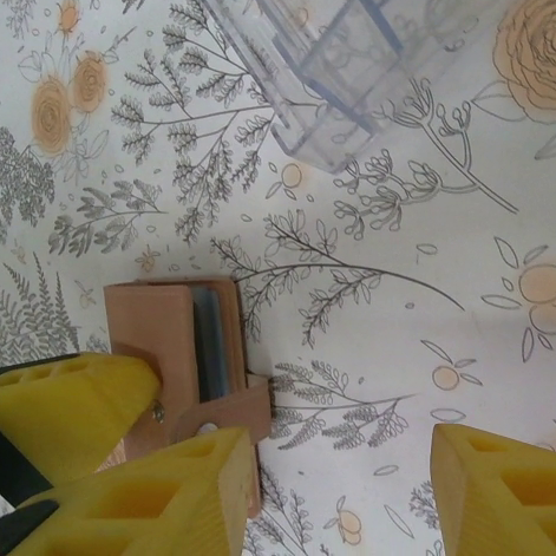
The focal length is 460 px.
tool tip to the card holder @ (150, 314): 0.121 m
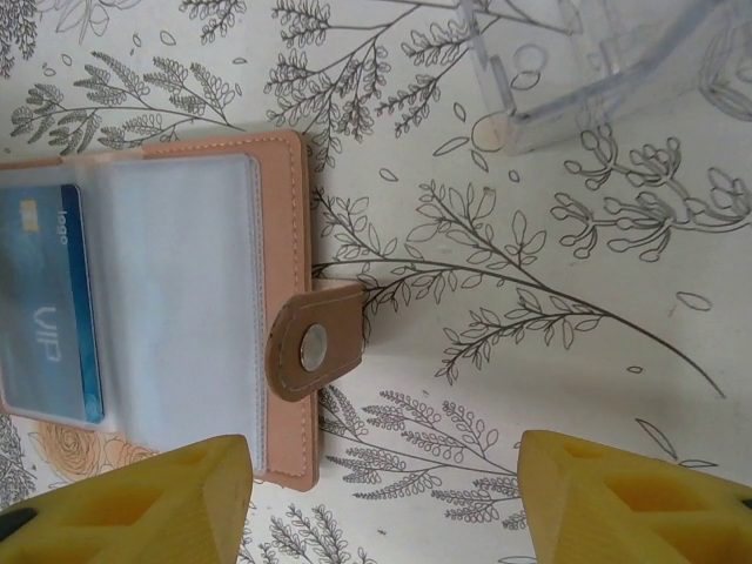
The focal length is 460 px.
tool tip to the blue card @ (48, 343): 0.147 m
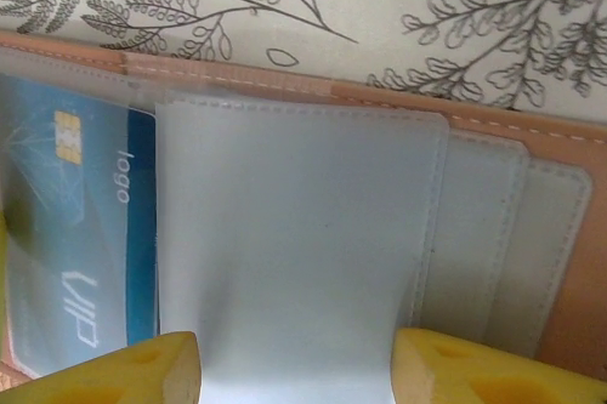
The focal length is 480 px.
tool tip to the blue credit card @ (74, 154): 0.065 m
